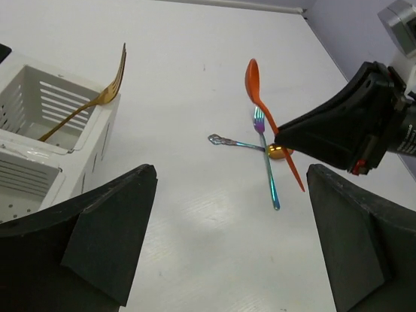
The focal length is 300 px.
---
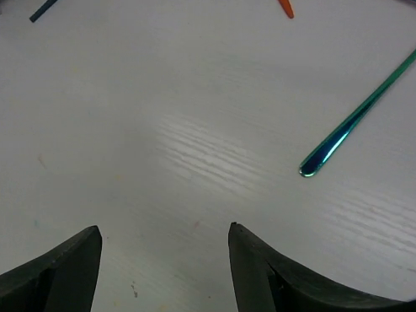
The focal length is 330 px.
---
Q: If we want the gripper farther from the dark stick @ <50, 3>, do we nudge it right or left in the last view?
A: Right.
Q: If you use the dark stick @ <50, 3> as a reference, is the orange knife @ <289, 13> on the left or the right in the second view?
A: Right.
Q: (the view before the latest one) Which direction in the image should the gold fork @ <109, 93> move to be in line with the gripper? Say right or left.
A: Right.
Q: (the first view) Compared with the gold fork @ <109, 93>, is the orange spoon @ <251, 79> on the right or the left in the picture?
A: Right.
